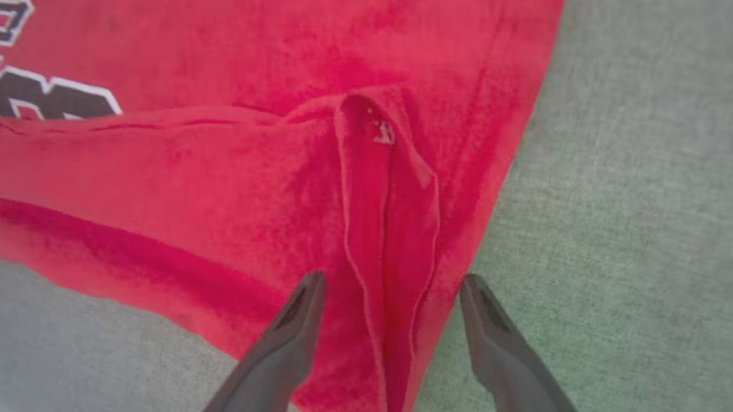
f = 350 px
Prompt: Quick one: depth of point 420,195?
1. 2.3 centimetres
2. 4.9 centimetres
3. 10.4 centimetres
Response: 3. 10.4 centimetres

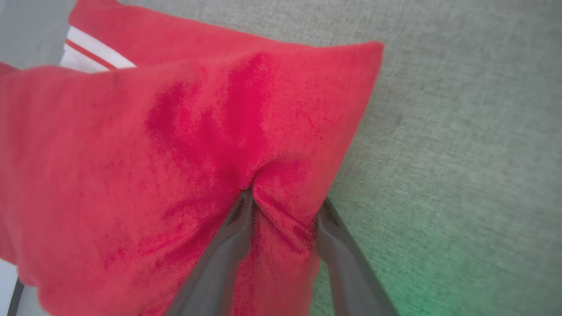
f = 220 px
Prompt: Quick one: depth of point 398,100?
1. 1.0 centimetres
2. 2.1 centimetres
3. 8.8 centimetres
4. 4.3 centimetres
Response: 3. 8.8 centimetres

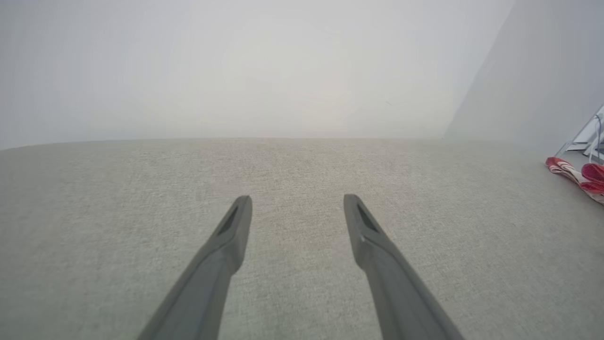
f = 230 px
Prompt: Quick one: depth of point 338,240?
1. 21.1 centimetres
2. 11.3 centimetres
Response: 1. 21.1 centimetres

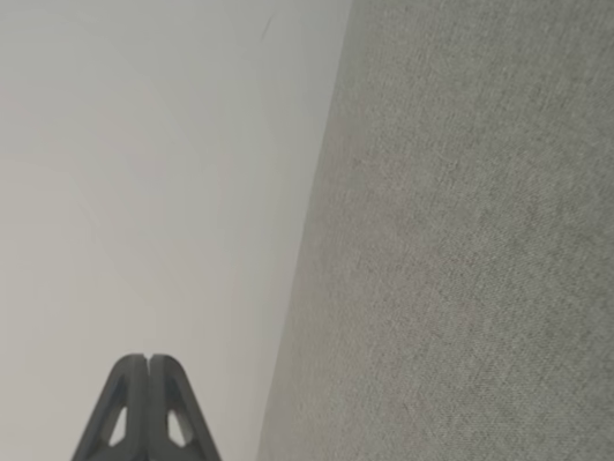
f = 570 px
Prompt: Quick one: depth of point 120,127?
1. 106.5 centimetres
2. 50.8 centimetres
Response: 2. 50.8 centimetres

